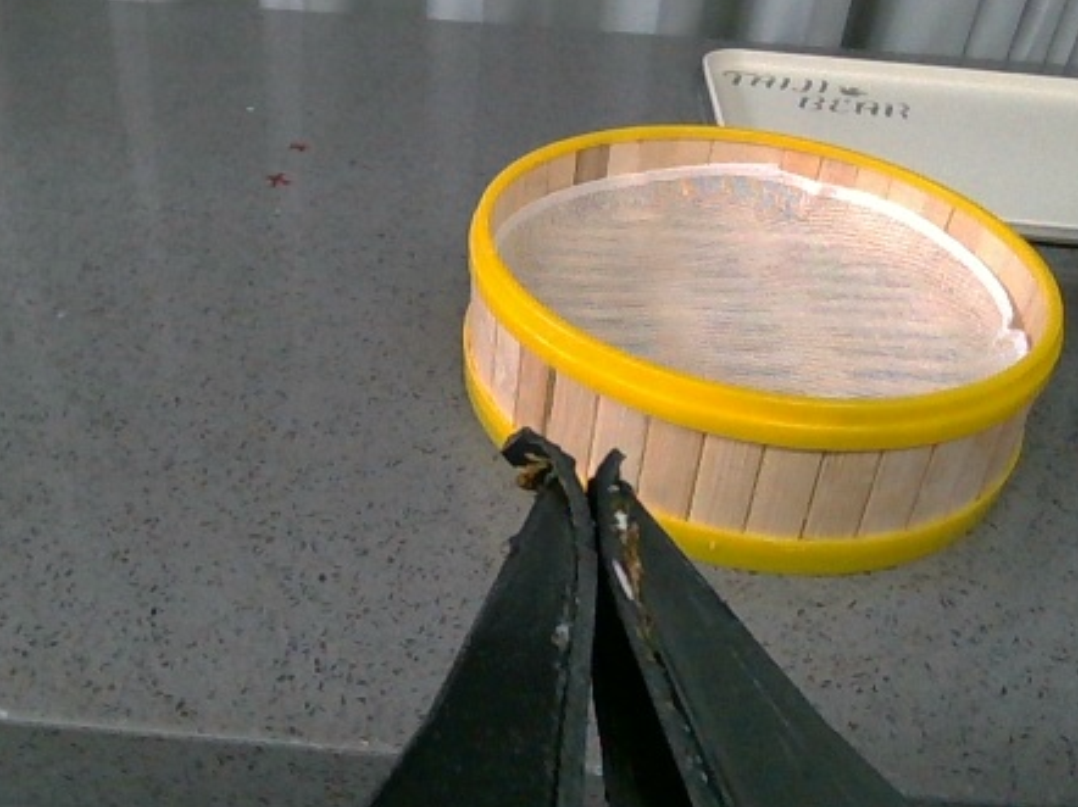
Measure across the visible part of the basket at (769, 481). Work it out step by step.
Physical size ≈ 20.2 cm
Opposite edges: (471, 237), (1020, 447)
Apparent size = √((1020 - 471)² + (447 - 237)²) = 588 px
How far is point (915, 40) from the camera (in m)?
0.799
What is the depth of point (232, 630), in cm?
28.4
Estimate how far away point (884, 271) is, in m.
0.420
